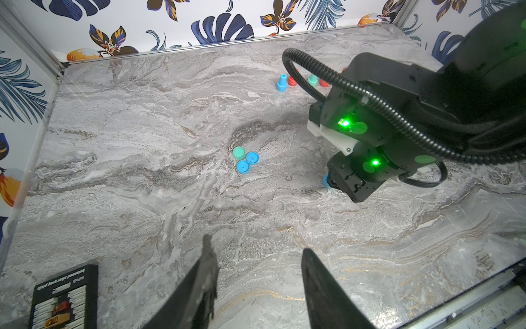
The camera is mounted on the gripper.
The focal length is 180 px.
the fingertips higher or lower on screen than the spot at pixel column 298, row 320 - Higher.
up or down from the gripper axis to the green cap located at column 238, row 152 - Down.
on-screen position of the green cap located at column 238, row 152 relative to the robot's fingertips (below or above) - Above.
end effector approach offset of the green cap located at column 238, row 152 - 0.288 metres.
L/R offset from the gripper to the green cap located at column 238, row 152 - 0.043 metres left.
